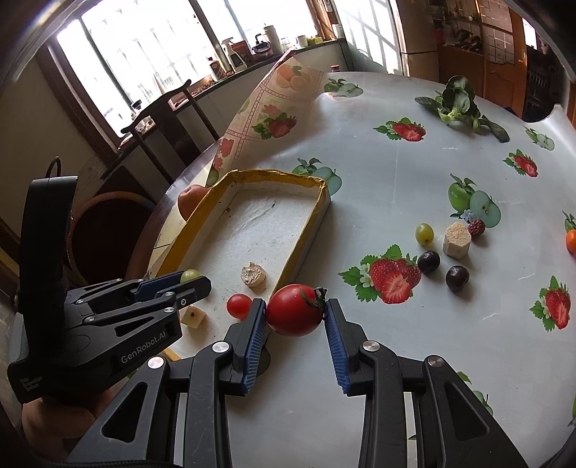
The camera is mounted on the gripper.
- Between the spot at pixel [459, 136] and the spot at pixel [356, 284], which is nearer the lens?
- The spot at pixel [356, 284].
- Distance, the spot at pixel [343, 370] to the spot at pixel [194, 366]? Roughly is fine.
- About 6 centimetres.
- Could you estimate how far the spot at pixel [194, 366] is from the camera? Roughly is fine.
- About 7 centimetres.
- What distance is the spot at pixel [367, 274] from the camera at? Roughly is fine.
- About 25 centimetres.
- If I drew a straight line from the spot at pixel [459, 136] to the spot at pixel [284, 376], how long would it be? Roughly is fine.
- About 47 centimetres.
